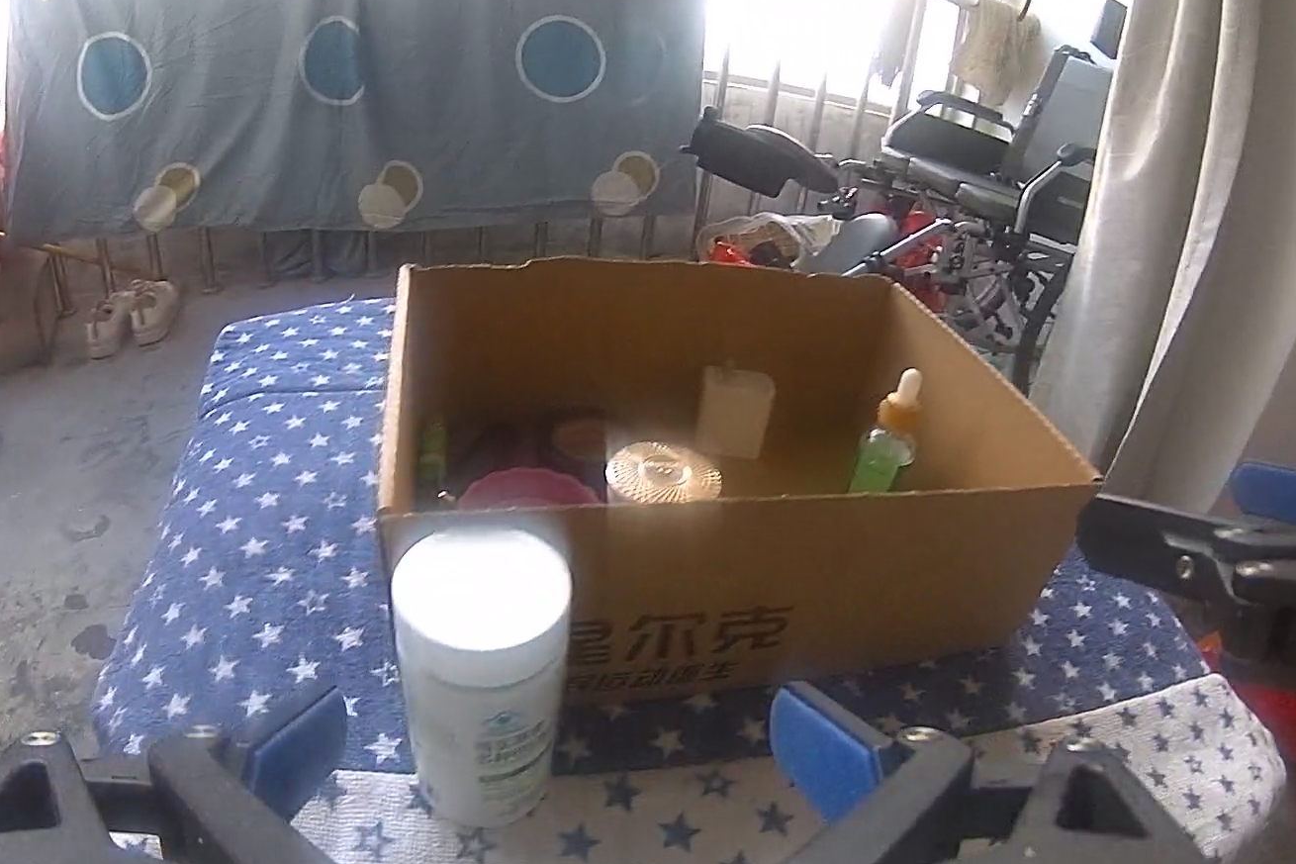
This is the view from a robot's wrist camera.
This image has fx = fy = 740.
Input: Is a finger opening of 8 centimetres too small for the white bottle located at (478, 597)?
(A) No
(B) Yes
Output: A
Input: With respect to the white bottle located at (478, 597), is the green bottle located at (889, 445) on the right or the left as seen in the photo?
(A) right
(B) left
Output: A
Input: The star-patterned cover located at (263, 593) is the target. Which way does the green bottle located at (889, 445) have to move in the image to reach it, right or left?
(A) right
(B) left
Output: B
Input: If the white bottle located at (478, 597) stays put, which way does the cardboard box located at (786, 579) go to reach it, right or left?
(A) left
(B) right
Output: A
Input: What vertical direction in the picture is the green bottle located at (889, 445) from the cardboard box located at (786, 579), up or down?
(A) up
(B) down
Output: A
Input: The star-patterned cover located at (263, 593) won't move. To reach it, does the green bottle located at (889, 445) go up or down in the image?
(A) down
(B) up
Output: A
